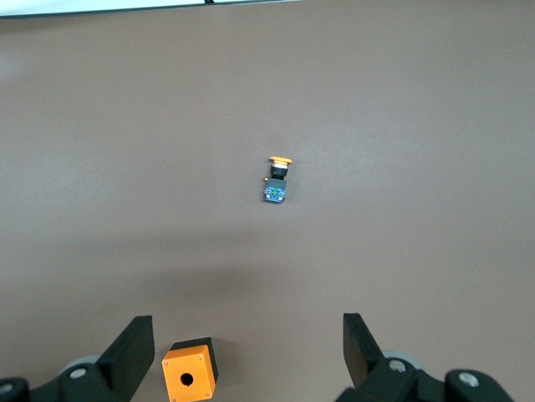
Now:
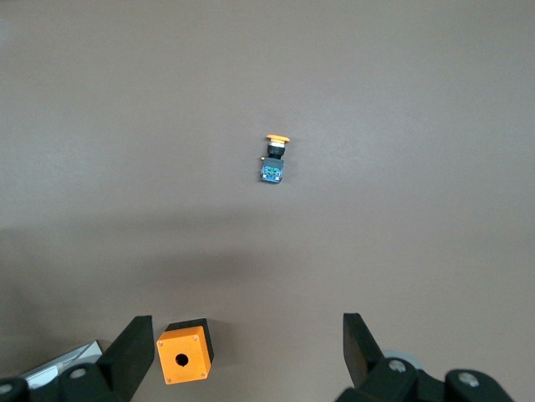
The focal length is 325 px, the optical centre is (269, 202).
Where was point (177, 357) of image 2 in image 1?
[182, 376]
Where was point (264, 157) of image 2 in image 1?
[267, 177]
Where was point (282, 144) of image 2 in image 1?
[285, 165]
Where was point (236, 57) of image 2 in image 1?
[240, 83]
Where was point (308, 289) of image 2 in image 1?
[312, 307]
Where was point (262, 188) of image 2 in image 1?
[266, 207]
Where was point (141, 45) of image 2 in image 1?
[150, 73]
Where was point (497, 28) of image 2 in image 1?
[487, 55]
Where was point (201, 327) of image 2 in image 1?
[205, 346]
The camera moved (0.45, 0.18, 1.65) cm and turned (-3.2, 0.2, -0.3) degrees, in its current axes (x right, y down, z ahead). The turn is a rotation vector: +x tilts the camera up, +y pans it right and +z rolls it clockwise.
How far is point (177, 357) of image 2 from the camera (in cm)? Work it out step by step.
In image 1: (182, 376)
Lens distortion: small
With the camera's turn undone = (182, 376) rotated by (3.2, -0.2, 0.3) degrees = (182, 353)
Parallax in x = 182 - 177 = 5 px, too small to triangulate
Depth ≈ 53.6 cm
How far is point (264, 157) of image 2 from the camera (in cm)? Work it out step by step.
In image 1: (267, 177)
Lens distortion: small
With the camera's turn undone = (267, 177) rotated by (3.2, -0.2, 0.3) degrees = (266, 159)
Parallax in x = 266 - 264 = 2 px, too small to triangulate
Depth ≈ 55.7 cm
